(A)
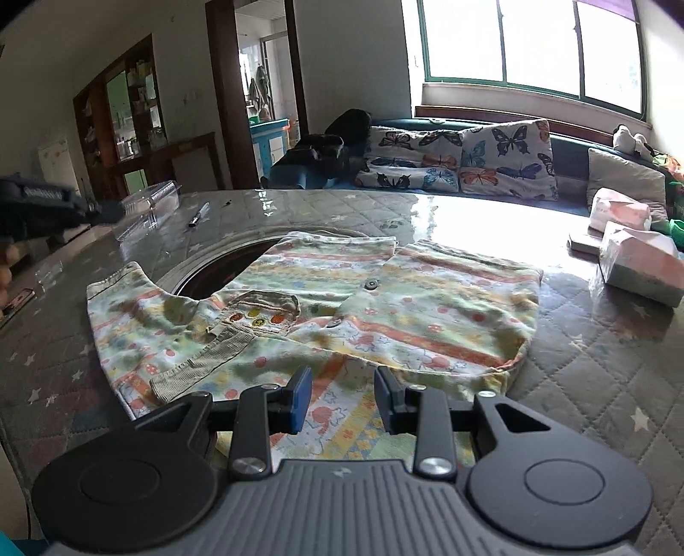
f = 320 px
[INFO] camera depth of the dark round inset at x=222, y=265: 40 centimeters
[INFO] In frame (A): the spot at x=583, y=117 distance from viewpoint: 164 centimeters
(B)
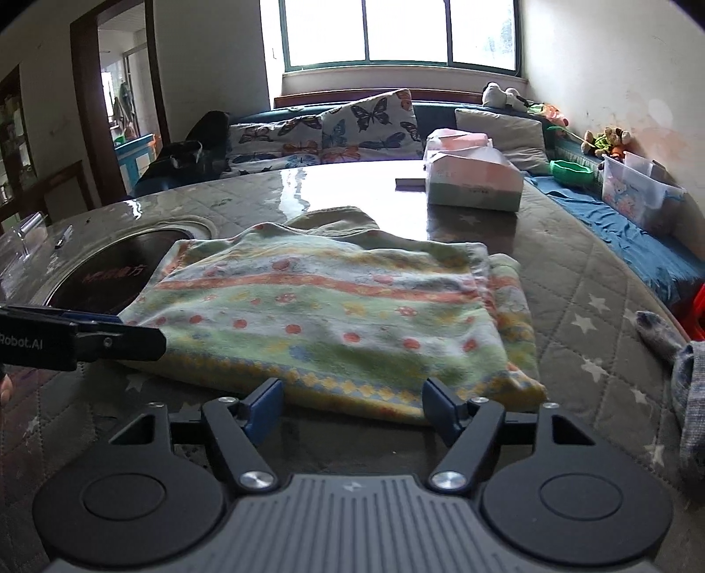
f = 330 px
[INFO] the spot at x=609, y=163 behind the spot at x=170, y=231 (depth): 72 centimeters
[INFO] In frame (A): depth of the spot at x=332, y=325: 27 centimeters
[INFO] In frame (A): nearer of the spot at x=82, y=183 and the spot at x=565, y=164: the spot at x=565, y=164
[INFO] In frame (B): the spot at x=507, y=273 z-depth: 23 centimeters
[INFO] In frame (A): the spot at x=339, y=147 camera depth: 149 centimeters
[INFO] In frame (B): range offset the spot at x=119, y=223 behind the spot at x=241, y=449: 40 centimeters
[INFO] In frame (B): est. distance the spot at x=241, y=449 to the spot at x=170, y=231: 42 centimeters
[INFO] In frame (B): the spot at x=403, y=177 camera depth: 45 centimeters
